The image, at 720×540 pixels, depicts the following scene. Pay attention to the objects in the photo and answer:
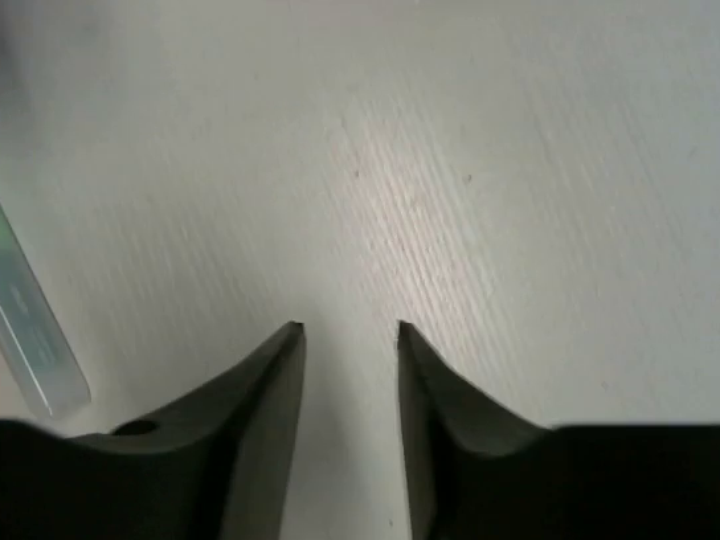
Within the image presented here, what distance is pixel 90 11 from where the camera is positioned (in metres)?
0.241

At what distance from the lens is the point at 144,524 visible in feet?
0.184

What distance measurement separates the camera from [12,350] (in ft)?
0.734

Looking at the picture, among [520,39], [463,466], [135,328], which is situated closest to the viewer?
[463,466]

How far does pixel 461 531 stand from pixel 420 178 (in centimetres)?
19.9

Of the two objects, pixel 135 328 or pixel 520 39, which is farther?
pixel 520 39

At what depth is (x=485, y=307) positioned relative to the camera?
243 millimetres

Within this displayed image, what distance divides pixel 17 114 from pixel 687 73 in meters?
0.322

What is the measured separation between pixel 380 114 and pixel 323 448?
0.515 ft

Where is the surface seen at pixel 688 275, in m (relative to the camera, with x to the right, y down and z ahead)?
(0.163, 0.003, 0.250)

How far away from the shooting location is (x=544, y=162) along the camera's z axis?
0.249 metres

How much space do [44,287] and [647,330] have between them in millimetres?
282

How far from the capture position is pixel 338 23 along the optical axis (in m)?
0.247

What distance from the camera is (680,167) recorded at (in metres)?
0.254

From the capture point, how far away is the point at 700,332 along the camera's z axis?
249 millimetres

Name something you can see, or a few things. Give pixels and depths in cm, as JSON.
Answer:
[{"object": "green stick", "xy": [15, 299], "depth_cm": 22.1}]

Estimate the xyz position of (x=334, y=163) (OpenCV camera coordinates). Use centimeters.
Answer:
(-1.2, -5.0, 24.3)

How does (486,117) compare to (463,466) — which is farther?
(486,117)
